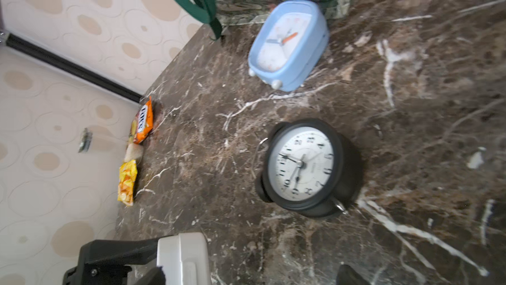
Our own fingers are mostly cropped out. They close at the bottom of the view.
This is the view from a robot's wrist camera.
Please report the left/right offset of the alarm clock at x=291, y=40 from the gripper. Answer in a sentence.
The sideways correction needed to align the end effector with the alarm clock at x=291, y=40 is 48 millimeters right.
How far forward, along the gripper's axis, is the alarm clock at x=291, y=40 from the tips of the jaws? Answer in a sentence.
The forward distance from the fingertips along the tool axis to the alarm clock at x=291, y=40 is 208 millimeters.
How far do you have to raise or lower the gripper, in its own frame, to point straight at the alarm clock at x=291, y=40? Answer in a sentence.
In the gripper's frame, the alarm clock at x=291, y=40's up/down displacement from the approach line is 114 millimeters up.
